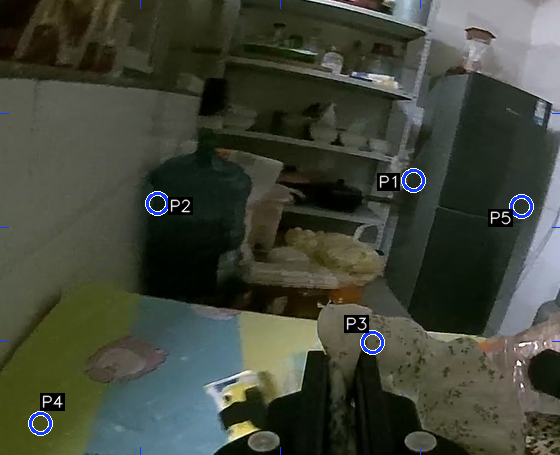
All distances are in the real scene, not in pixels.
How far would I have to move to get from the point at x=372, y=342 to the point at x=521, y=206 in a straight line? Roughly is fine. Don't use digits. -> two thousand two hundred sixty-three millimetres
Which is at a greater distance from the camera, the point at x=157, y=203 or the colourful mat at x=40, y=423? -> the point at x=157, y=203
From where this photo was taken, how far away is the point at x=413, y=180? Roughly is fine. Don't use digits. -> two thousand two hundred twenty-four millimetres
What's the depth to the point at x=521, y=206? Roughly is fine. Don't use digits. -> one thousand nine hundred fifty-seven millimetres
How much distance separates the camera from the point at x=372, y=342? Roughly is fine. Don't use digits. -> one hundred twenty-three millimetres
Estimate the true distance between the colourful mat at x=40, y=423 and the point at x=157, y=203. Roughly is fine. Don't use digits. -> seven hundred sixty-six millimetres
